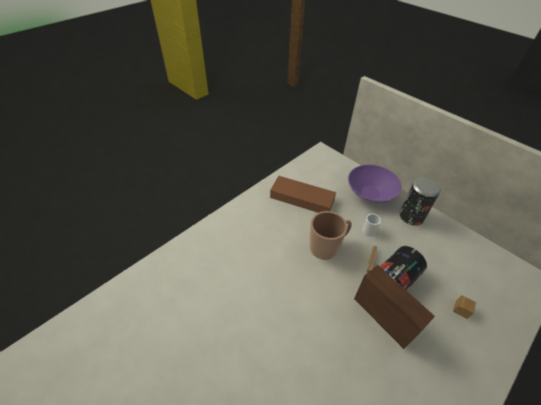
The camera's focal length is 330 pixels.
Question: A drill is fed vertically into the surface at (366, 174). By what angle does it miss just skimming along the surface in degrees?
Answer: About 46 deg

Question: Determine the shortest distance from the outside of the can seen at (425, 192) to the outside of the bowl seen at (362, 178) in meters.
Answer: About 0.023 m

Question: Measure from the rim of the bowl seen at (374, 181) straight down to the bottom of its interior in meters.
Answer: About 0.044 m

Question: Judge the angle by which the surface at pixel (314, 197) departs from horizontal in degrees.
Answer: About 0 deg

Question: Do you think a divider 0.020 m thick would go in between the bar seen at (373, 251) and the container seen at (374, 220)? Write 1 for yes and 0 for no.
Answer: 1

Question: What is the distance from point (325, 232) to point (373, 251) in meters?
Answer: About 0.124 m

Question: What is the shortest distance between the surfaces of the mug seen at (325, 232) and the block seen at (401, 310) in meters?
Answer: About 0.099 m

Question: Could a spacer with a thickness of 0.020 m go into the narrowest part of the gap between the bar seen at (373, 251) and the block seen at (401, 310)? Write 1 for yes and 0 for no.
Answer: 1

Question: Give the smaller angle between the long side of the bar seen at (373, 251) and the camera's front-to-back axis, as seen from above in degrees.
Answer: About 21 deg

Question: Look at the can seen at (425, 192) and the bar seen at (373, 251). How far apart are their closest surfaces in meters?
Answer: About 0.126 m

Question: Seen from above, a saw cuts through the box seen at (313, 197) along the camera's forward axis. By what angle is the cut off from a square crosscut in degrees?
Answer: About 22 deg

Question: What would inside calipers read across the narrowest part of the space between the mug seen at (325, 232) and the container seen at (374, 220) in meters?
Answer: About 0.049 m

